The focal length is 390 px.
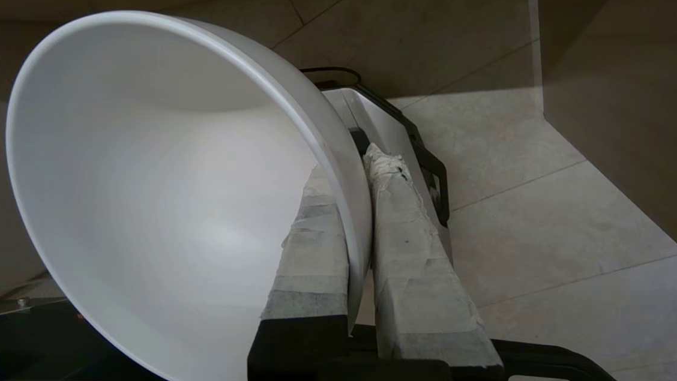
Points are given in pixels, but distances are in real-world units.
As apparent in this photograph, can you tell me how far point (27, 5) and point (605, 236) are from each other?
1480mm

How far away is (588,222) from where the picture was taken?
108.1cm

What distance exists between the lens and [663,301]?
3.653ft

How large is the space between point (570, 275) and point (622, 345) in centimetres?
28.8

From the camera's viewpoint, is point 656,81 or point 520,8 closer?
point 656,81

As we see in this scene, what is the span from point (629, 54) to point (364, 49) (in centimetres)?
69.0

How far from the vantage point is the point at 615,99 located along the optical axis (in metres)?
0.516

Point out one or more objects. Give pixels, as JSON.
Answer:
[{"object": "dish", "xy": [167, 197]}]

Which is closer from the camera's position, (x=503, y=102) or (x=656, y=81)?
(x=656, y=81)

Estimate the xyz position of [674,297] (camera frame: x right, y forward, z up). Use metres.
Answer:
(0.931, 1.101, -0.297)

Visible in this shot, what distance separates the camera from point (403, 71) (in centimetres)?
105.2

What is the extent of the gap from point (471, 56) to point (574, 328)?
88.3 centimetres

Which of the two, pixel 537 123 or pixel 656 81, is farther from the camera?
pixel 537 123

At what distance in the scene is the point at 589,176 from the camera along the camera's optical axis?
1.035m

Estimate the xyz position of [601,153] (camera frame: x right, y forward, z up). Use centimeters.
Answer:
(39.7, 59.4, 5.6)

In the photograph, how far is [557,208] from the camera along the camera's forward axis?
1.088 m

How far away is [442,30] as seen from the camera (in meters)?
0.992

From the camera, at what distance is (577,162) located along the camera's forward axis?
103.0cm
